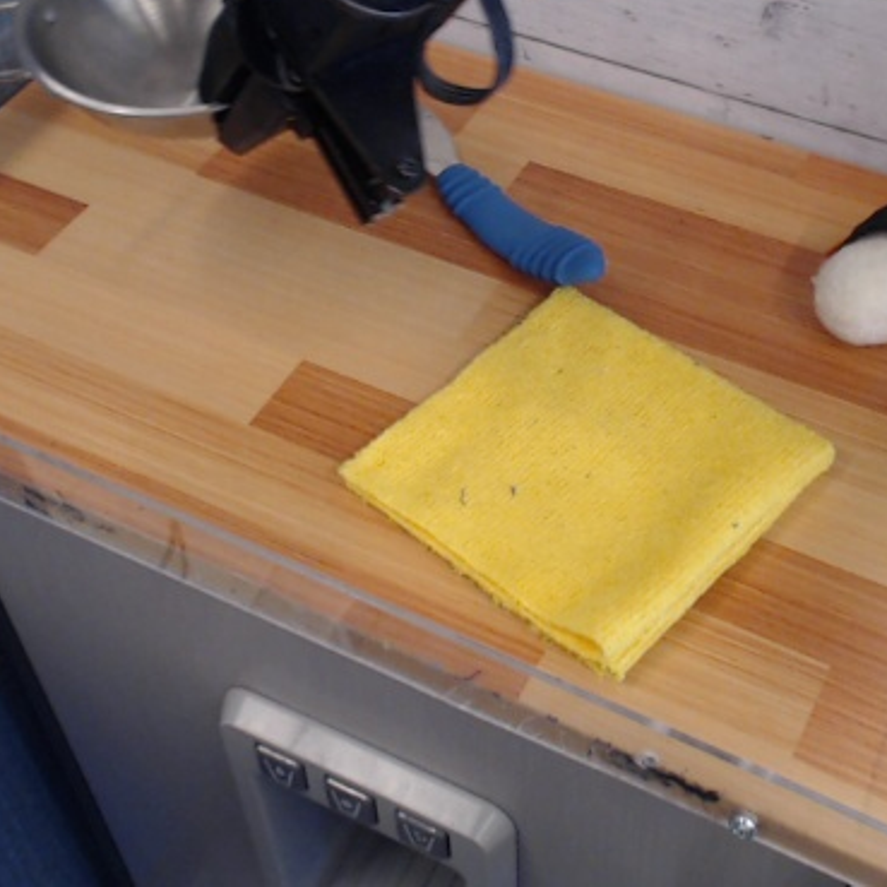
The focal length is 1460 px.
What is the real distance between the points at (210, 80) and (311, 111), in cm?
4.5
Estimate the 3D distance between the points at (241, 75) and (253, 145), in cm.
2.3
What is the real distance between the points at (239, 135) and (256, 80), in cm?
2.6
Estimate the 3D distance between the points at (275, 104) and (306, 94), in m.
0.009
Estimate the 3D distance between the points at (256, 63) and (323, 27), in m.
0.066
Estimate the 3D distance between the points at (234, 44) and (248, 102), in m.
0.017
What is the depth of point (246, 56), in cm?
40.2
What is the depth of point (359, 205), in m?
0.396
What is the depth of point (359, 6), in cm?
33.3
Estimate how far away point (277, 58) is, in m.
0.395
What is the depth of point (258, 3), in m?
0.386
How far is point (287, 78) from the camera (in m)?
0.389
